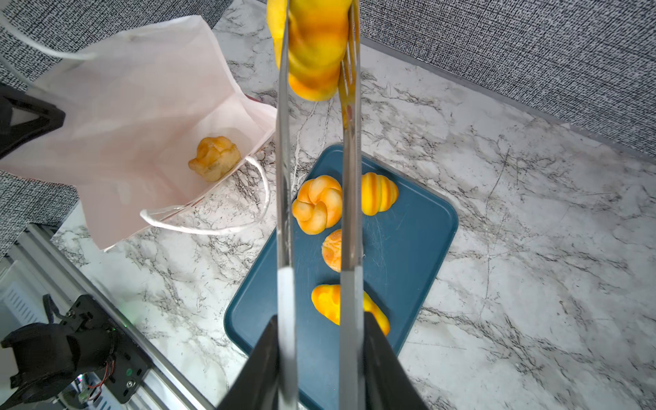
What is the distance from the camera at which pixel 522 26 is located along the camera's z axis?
0.367m

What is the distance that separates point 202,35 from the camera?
0.263 m

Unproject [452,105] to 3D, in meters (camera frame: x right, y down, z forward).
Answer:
(0.262, -0.172, 0.453)

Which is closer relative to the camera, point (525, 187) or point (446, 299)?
point (446, 299)

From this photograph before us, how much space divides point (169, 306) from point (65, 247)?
10.77 inches

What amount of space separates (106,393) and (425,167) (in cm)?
67.7

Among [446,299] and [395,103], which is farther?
[395,103]

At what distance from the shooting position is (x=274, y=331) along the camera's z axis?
0.268 feet

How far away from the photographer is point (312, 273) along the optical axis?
0.402m

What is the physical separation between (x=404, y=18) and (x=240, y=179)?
45.0 centimetres

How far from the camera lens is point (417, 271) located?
38.4 centimetres

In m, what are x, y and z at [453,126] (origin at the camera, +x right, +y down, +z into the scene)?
(0.259, -0.130, 0.442)

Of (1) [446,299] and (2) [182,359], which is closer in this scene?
(1) [446,299]

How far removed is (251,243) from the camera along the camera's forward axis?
1.426 feet

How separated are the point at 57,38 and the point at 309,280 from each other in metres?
0.585

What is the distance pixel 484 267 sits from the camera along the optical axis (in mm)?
379

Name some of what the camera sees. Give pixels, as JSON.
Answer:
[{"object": "white cord handle", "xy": [213, 231]}]

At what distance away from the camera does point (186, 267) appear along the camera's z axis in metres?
0.438
